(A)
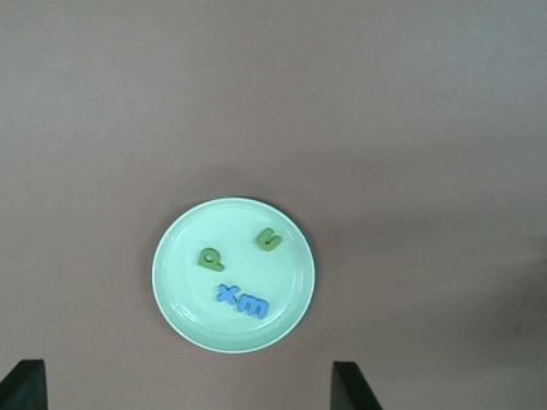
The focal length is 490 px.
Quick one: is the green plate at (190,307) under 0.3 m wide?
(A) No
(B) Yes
B
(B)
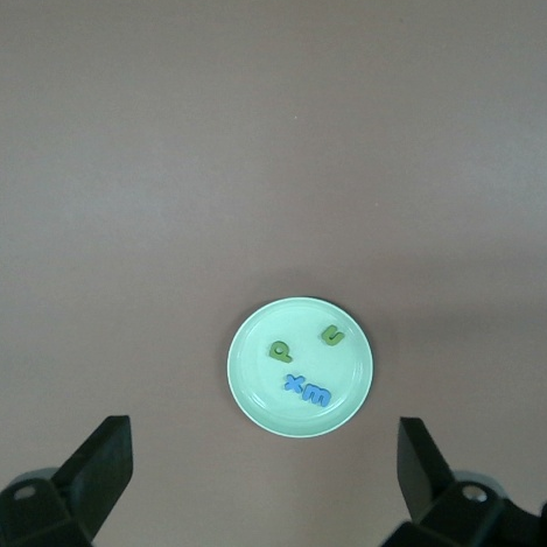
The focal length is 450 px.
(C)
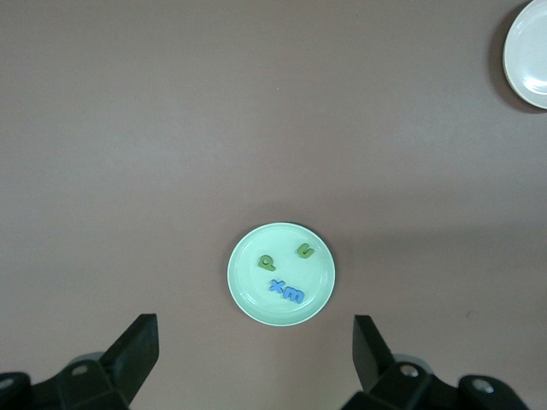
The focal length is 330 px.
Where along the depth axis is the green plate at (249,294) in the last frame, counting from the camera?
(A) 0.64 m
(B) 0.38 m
A
